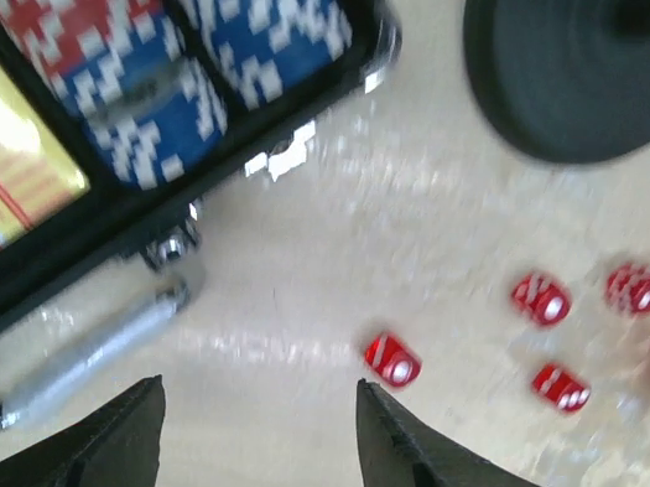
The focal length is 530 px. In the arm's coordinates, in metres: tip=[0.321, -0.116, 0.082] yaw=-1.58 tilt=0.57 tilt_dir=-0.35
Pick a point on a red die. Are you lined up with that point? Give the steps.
Red die: pixel (390, 358)
Spot straight below the gripper: (228, 309)
Gap right in the image: about 0.065 m
Gap up in the image: about -0.021 m
Image right, in the arm's axes = (cos(yaw), sin(yaw)) = (cos(-1.58), sin(-1.58)) = (-0.009, -1.000)
Image up, in the arm's axes = (-sin(yaw), cos(yaw)) = (1.000, -0.009)
Move = gap right * image right + gap up * image up = 0.065 * (-0.009, -1.000) + (-0.021) * (1.000, -0.009) = (-0.022, -0.065) m
Goal = tip + move = (0.321, -0.116) + (-0.022, -0.065) = (0.299, -0.181) m
Distance to move = sqrt((-0.022)^2 + (-0.065)^2) = 0.069 m
Lined up (within 0.02 m)? 0.069 >= 0.02, so no
